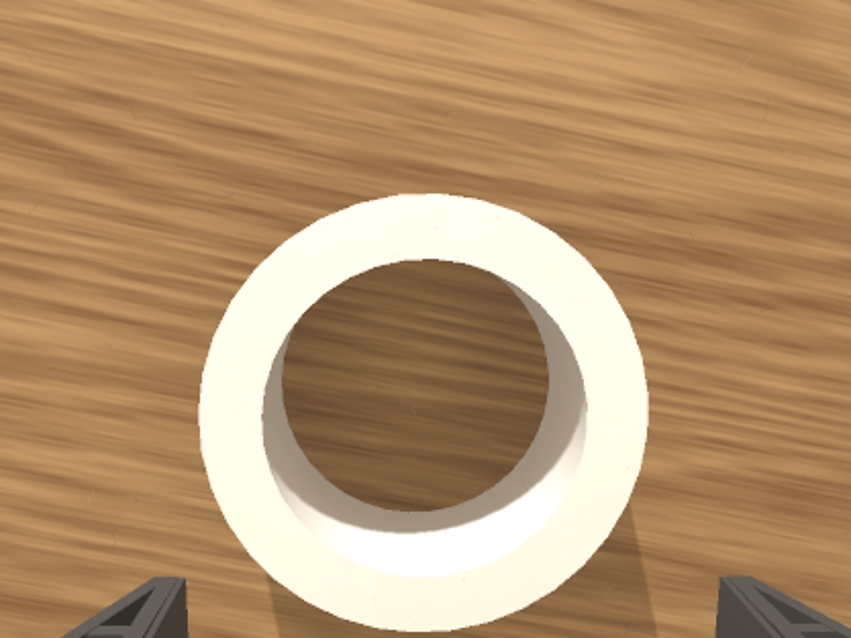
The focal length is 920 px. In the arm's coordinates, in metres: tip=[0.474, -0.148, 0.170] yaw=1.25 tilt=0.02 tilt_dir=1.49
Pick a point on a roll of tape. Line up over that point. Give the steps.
Roll of tape: pixel (466, 539)
Spot straight below the gripper: (416, 433)
Error right in the image ~ 0.012 m
Error up in the image ~ -0.022 m
Image right, in the arm's axes = (cos(yaw), sin(yaw)) = (cos(1.25), sin(1.25)) = (0.315, 0.949)
Image up, in the arm's axes = (-sin(yaw), cos(yaw)) = (-0.949, 0.315)
Move = error right * image right + error up * image up = 0.012 * (0.315, 0.949) + (-0.022) * (-0.949, 0.315) = (0.025, 0.004) m
New position = tip + move = (0.474, -0.148) + (0.025, 0.004) = (0.499, -0.144) m
Length of the move = sqrt(0.025**2 + 0.004**2) = 0.025 m
Lined up to begin with (within 0.02 m)? 0.025 >= 0.02, so no
